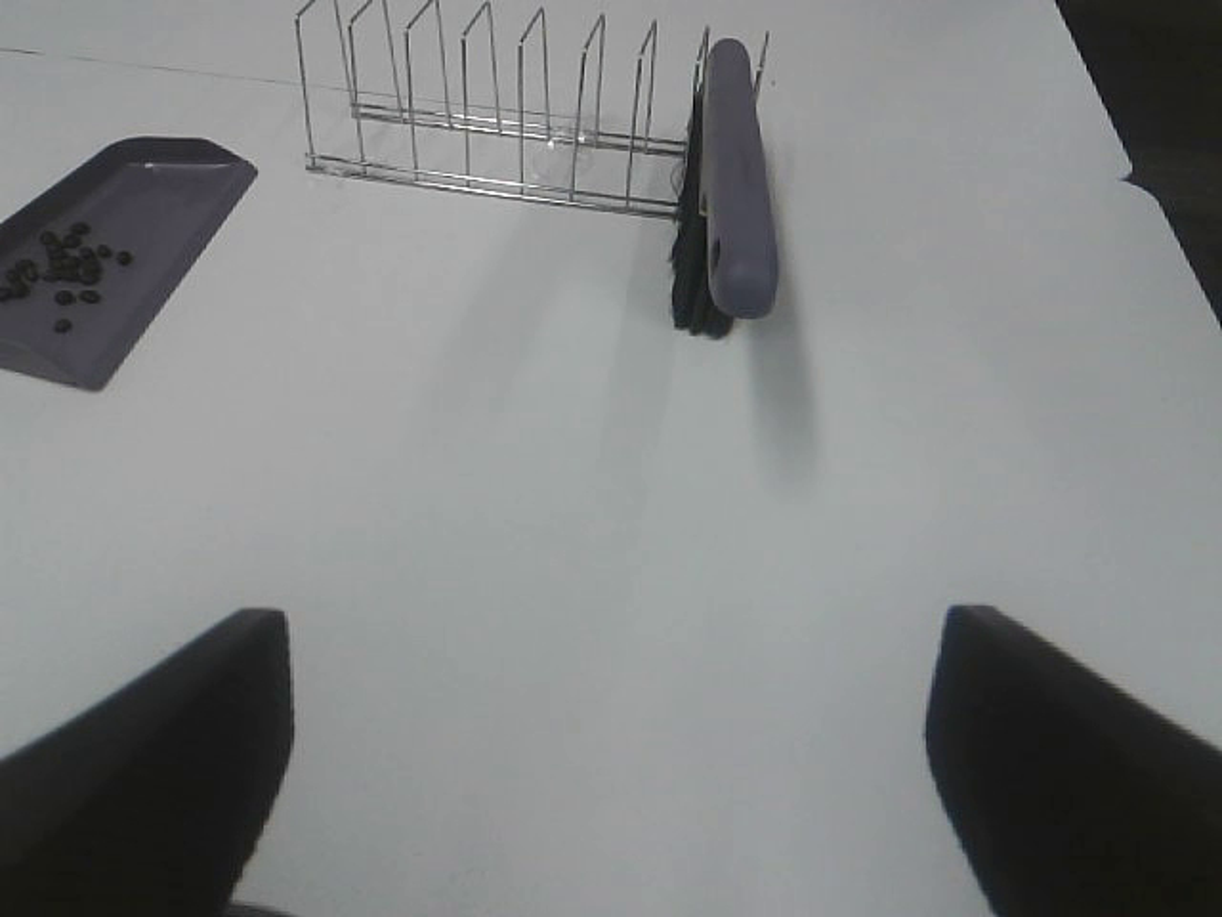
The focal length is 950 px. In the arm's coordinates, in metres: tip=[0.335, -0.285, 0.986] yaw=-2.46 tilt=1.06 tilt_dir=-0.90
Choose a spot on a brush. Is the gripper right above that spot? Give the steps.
Brush: pixel (737, 180)
Where the gripper would land: below the image
Offset right in the image ≈ 0.071 m
Offset up in the image ≈ 0.332 m
Image right, in the arm's axes = (cos(yaw), sin(yaw)) = (cos(-2.46), sin(-2.46)) = (-0.777, -0.630)
Image up, in the arm's axes = (-sin(yaw), cos(yaw)) = (0.630, -0.777)
Move = offset right · image right + offset up · image up = 0.071 · (-0.777, -0.630) + 0.332 · (0.630, -0.777) = (0.154, -0.303) m
New position = tip + move = (0.335, -0.285) + (0.154, -0.303) = (0.489, -0.588) m
Distance to move = √(0.154² + (-0.303)²) = 0.340 m
Lined up (within 0.02 m)? 0.340 ≥ 0.02, so no
